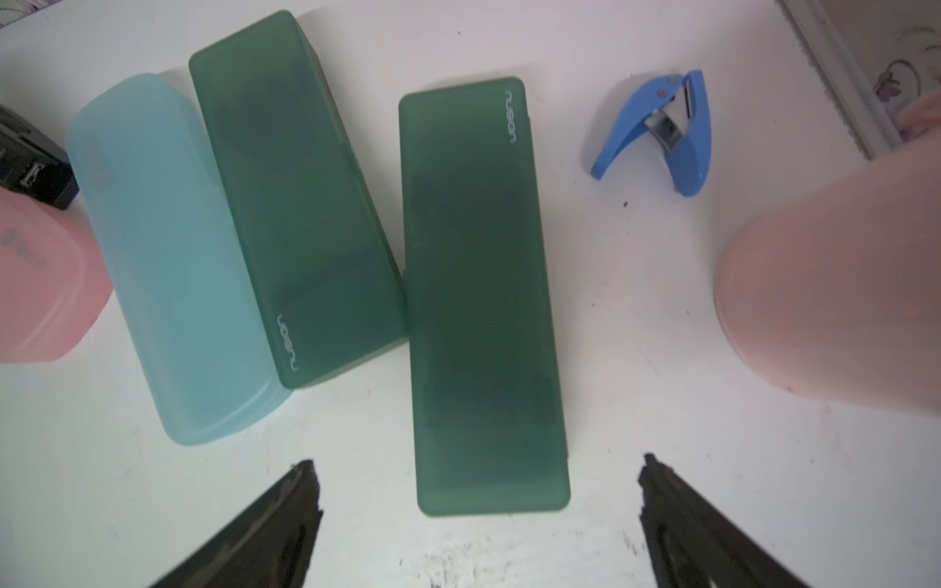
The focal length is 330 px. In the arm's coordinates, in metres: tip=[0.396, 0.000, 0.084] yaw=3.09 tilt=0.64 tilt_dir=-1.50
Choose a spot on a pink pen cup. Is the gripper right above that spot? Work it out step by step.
Pink pen cup: at (840, 285)
Where the gripper would land: (493, 435)
Gap right in the image ≈ 0.117 m
Gap up in the image ≈ 0.056 m
Image right, in the arm's axes = (cos(yaw), sin(yaw)) = (cos(3.09), sin(3.09)) = (-0.999, 0.052)
Image up, in the arm's axes = (-sin(yaw), cos(yaw)) = (-0.052, -0.999)
Move = gap right × image right + gap up × image up = 0.117 × (-0.999, 0.052) + 0.056 × (-0.052, -0.999) = (-0.120, -0.050) m
Goal = tip + move = (0.396, 0.000) + (-0.120, -0.050) = (0.276, -0.050) m
Distance to move = √((-0.120)² + (-0.050)²) = 0.130 m
Lined up (within 0.02 m)? 0.130 ≥ 0.02, so no
